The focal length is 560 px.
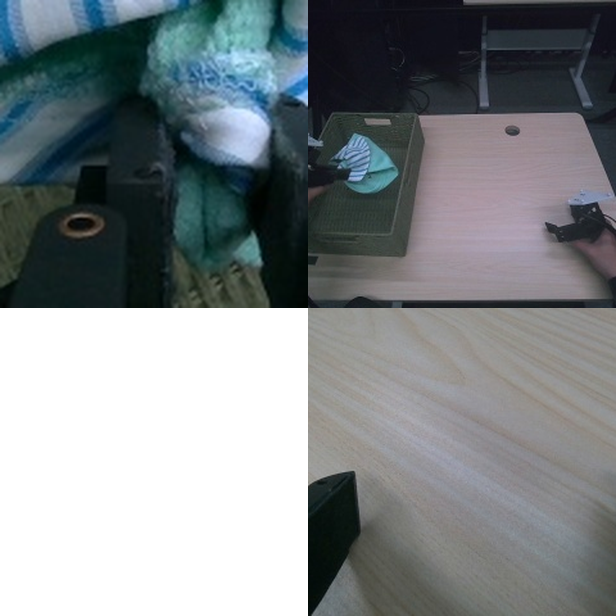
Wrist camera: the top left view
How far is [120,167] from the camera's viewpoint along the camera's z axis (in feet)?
0.262

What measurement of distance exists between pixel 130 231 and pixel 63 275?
1.6 cm

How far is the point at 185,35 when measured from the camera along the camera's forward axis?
3.56 inches

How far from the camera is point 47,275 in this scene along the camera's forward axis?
0.064m

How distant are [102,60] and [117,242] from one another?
0.045m

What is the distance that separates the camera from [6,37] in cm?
8.9

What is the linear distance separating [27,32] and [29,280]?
4.2 cm

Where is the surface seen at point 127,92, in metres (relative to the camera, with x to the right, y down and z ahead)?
(-0.005, -0.012, 0.109)

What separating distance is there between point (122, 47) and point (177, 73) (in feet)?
0.053

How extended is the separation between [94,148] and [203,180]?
29mm

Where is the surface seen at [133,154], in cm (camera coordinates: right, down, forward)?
(-0.3, 0.0, 8.3)

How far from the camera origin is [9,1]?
0.285ft

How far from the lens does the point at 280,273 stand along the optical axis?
0.083 metres

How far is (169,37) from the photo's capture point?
0.090 m

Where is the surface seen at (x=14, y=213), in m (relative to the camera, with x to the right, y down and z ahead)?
(-0.061, 0.026, 0.251)

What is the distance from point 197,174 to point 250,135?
14mm

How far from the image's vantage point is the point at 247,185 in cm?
9.3

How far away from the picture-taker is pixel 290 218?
0.078 metres
